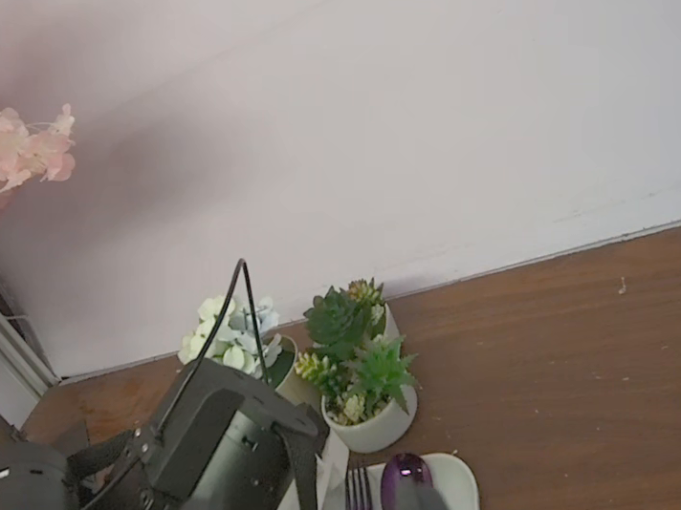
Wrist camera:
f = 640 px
I'm trying to figure out how much farther back the surface at (x=472, y=262) is than the surface at (x=644, y=98). Any idea, in cm? Round it.
Answer:
13 cm
Measure the straight-line distance from the surface at (x=231, y=65) to the surface at (x=164, y=135). In cm, please. Round it.
Answer:
12 cm
Where along the depth axis is the surface at (x=231, y=65), counting from the camera, in cm? Round it.
Answer:
61 cm
